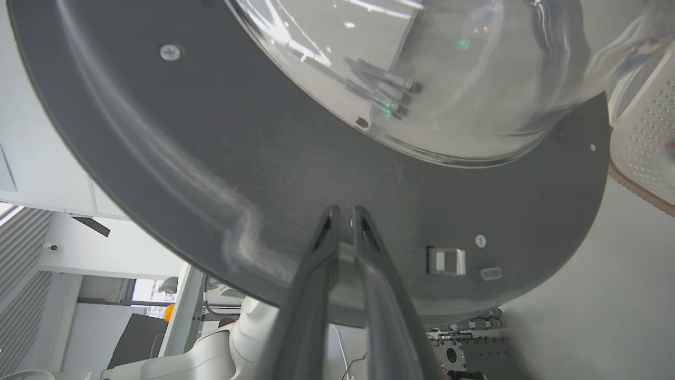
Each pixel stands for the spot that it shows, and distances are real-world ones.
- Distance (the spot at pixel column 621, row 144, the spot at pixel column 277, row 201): 57 cm
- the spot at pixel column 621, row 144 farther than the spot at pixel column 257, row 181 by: 29 cm
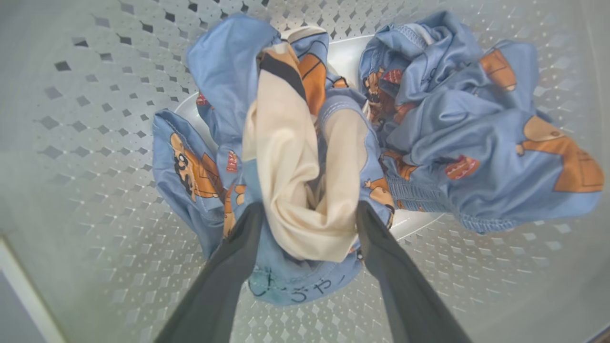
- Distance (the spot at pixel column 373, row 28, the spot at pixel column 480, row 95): 11 cm
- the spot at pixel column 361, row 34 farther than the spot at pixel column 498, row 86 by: 8 cm
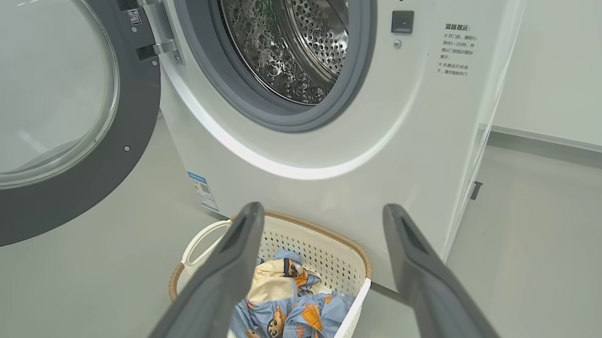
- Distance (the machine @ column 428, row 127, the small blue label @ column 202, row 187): 53 cm
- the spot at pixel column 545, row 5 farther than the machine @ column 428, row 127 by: 35 cm
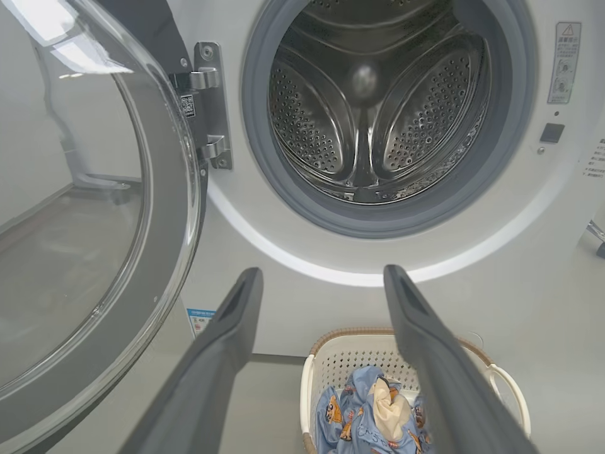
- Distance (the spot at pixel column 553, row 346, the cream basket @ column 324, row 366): 47 cm
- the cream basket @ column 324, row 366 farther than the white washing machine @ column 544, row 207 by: 11 cm
